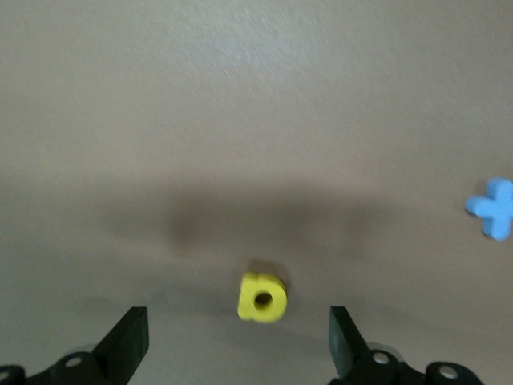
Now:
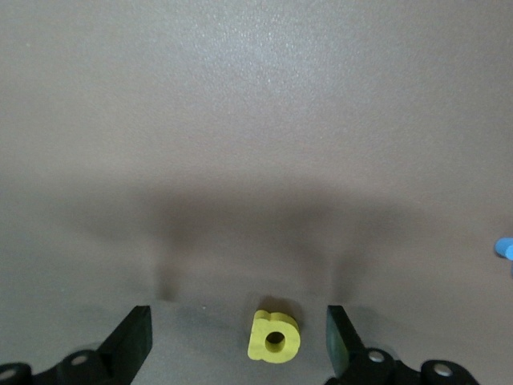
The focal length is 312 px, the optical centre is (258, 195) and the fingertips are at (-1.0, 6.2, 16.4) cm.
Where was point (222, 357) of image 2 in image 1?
[214, 318]
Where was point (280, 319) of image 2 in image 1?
[267, 280]
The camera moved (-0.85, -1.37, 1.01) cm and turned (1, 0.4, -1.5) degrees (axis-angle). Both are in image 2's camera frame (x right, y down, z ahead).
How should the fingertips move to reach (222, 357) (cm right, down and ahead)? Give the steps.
Match in image 1: (214, 318)
Lens distortion: small
Without the rotation = (214, 318) rotated by (-1, -0.4, 1.5) degrees = (208, 323)
Disparity in y = 323 - 357 = -34 px
Pixels from centre = 323 - 195 = 128 px
Depth = (focal length × move down - pixels from centre × move ahead) / disparity = (312 × (-1.37) - 128 × 1.01) / (-34) = (-427.44 - 129.28) / (-34) = -556.72 / (-34) = 16.4 cm
Right of the camera = (x - centre x) × depth / focal length = (222 - 258) × 16.4 / 312 = -1.9 cm
Down from the camera = (y - centre y) × depth / focal length = (357 - 195) × 16.4 / 312 = 8.5 cm
Offset = (right, down, depth) - fingertips = (-1.9, 8.5, 16.4) - (-1.0, 6.2, 16.4) = (-0.9, 2.3, 0.0) cm
Between the fingers? no
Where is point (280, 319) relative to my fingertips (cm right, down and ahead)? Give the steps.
Match in image 1: (267, 280)
Lens distortion: small
Without the rotation = (267, 280) rotated by (-1, -0.4, 1.5) degrees = (263, 286)
Disparity in y = 286 - 319 = -33 px
Pixels from centre = 286 - 195 = 91 px
Depth = (focal length × move down - pixels from centre × move ahead) / disparity = (312 × (-1.37) - 91 × 1.01) / (-33) = (-427.44 - 91.91) / (-33) = -519.35 / (-33) = 15.7 cm
Right of the camera = (x - centre x) × depth / focal length = (280 - 258) × 15.7 / 312 = 1.1 cm
Down from the camera = (y - centre y) × depth / focal length = (319 - 195) × 15.7 / 312 = 6.2 cm
Offset = (right, down, depth) - fingertips = (1.1, 6.2, 15.7) - (-1.0, 6.2, 16.4) = (2.1, 0.0, -0.7) cm
Between the fingers? maybe
